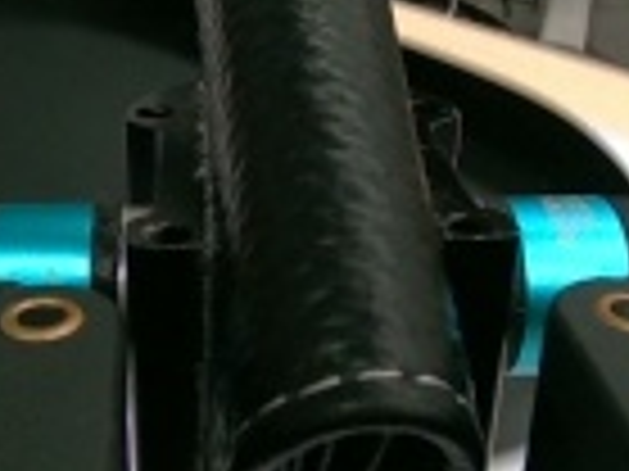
The spot at pixel x=15, y=65 and the black stitched leather wallet near x=309, y=201 are 31.8 centimetres apart.
The distance between the lens and the black stitched leather wallet near x=309, y=201 is 8.3 centimetres.
From where the picture was taken, the spot at pixel x=554, y=246 is about 9.3 centimetres away.
Comparing the spot at pixel x=101, y=319 with the spot at pixel x=563, y=138, the nearer to the camera is the spot at pixel x=101, y=319.
The spot at pixel x=563, y=138 and the spot at pixel x=101, y=319 sit about 27.7 centimetres from each other.
From the lens, the spot at pixel x=196, y=287 is about 8.8 centimetres away.
The straight-line distance between the spot at pixel x=269, y=201 and the spot at pixel x=522, y=314 is 2.6 centimetres.
The z-distance from the camera to the spot at pixel x=269, y=201 is 8.4 centimetres.
